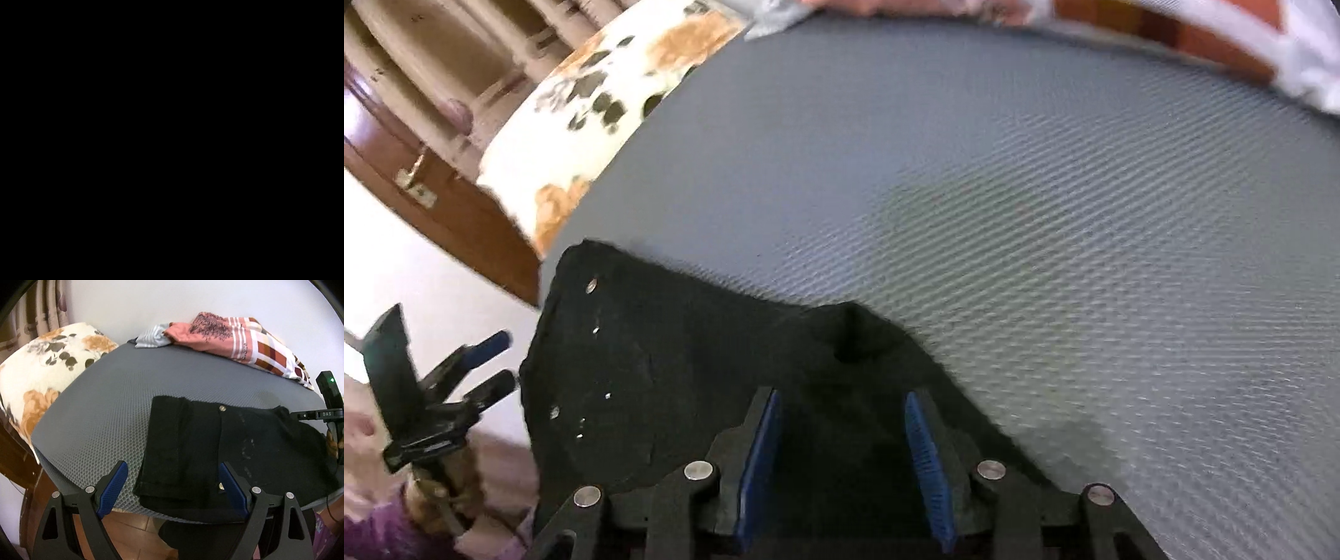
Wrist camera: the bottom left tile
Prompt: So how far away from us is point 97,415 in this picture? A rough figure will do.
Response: Roughly 24 centimeters from the viewpoint.

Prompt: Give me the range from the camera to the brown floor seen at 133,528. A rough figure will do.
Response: The brown floor seen at 133,528 sits about 50 centimeters away.

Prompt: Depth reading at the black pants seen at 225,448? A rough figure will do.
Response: That's 17 centimeters.

